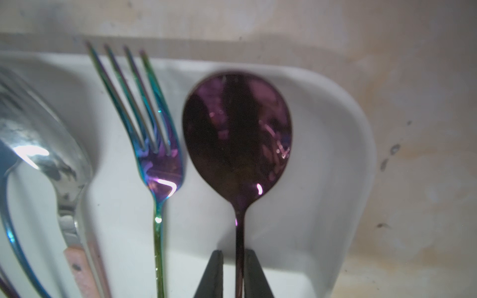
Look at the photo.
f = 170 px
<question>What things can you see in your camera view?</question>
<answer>I can see a white tray holding a rainbow-tinted fork, a dark purple spoon, a silver spoon and other partly visible cutlery, with dark gripper tips at the bottom edge.</answer>
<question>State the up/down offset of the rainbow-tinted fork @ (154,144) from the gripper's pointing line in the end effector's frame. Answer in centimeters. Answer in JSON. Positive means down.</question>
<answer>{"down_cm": -5.9}</answer>
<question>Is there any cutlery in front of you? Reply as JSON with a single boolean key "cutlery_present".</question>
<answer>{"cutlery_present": true}</answer>
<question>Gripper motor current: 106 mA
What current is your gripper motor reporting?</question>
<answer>My gripper motor is reporting a current of 106 mA.</answer>
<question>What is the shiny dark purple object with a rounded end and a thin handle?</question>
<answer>It is a spoon.</answer>
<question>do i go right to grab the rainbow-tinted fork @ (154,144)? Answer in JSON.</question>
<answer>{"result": false}</answer>
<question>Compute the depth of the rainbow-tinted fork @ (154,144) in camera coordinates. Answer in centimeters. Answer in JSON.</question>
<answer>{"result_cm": 7.2}</answer>
